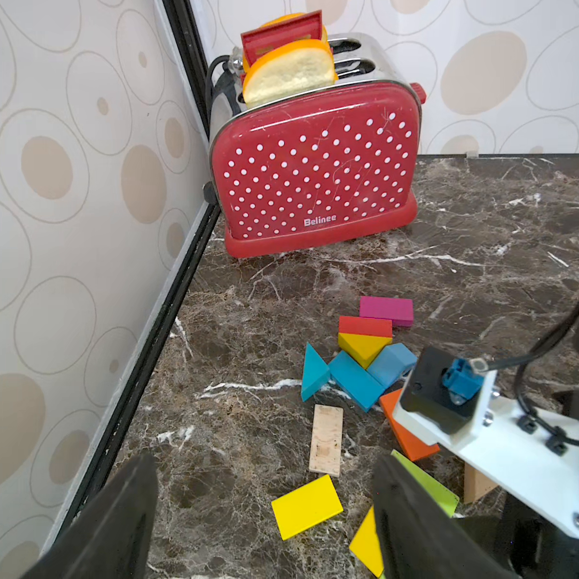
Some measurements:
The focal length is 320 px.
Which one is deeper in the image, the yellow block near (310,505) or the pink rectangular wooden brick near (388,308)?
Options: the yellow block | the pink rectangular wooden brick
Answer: the pink rectangular wooden brick
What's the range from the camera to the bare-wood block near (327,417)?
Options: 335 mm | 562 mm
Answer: 335 mm
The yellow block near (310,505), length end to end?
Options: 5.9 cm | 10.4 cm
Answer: 5.9 cm
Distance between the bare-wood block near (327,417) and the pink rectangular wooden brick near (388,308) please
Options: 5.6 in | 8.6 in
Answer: 5.6 in
